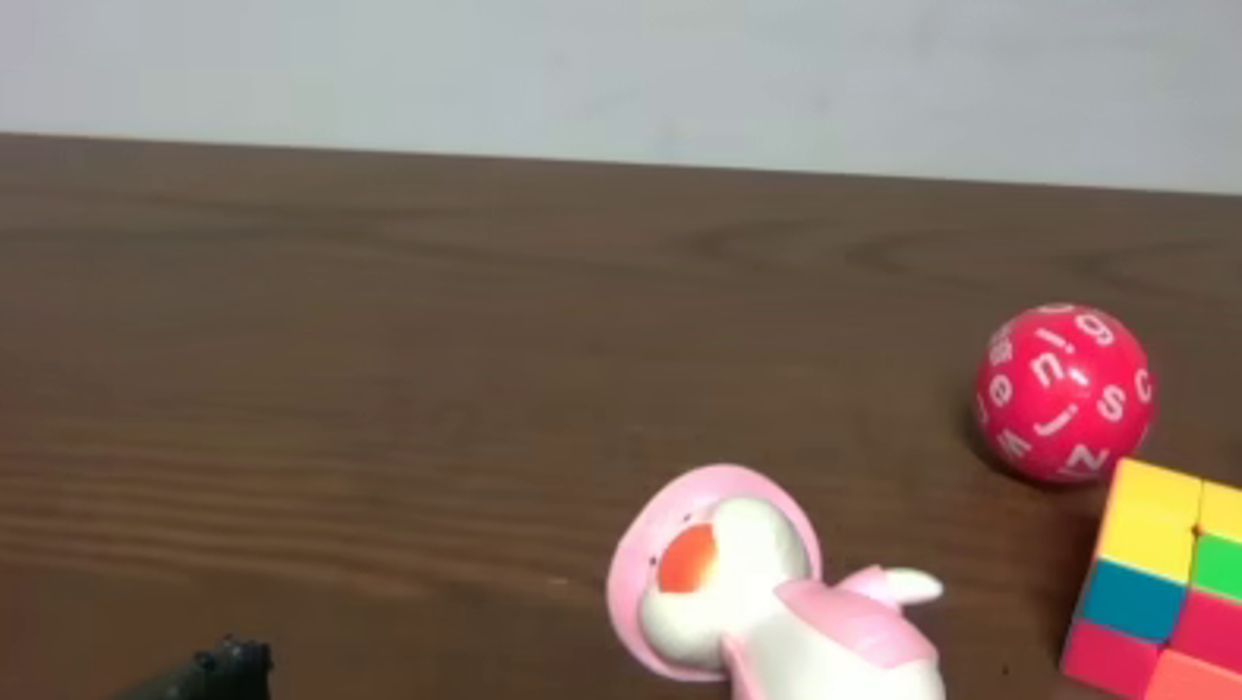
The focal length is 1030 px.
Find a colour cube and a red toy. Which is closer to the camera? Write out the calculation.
Colour cube: pixel (1174, 632), depth ≈ 27.8 cm
Red toy: pixel (1063, 383), depth ≈ 34.5 cm
Compare the depths: 27.8 < 34.5
Closer: colour cube
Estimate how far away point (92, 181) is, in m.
0.560
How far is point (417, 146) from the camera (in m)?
0.604
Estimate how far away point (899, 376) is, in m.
0.436
